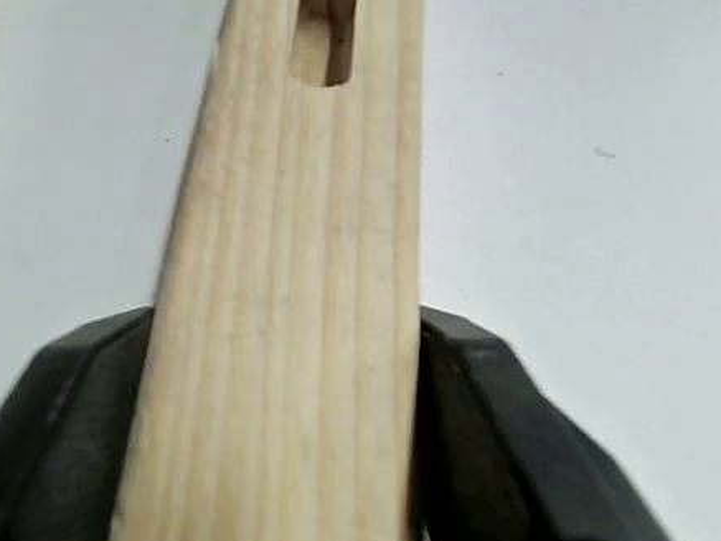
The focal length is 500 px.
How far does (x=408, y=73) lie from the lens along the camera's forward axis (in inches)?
3.95

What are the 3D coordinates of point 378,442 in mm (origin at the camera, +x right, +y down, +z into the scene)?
(2, 24, 72)

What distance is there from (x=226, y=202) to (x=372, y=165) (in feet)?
0.09

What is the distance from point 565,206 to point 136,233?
10.2 centimetres

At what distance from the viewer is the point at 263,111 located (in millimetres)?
94

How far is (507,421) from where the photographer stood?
0.208 feet

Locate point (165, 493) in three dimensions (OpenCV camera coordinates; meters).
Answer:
(-0.026, 0.030, 0.065)

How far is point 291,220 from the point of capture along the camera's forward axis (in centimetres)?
8.6

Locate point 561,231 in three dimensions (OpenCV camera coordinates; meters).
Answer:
(0.046, -0.009, 0.123)

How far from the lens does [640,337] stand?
0.12 metres

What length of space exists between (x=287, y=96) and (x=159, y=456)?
68 millimetres

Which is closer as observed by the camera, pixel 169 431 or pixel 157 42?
pixel 169 431

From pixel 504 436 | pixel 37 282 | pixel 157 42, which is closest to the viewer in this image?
pixel 504 436

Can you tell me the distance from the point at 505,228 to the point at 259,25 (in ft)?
0.23

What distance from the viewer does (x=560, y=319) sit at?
11.3 cm

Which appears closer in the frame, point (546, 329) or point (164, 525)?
point (164, 525)

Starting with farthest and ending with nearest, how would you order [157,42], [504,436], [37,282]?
[157,42], [37,282], [504,436]

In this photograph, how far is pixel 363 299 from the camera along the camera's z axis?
0.08 m

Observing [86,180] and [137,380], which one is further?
[86,180]

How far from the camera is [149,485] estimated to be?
0.215ft

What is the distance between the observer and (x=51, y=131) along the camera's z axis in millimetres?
119

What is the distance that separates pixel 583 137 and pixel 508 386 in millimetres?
94

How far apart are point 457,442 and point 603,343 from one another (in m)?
0.06
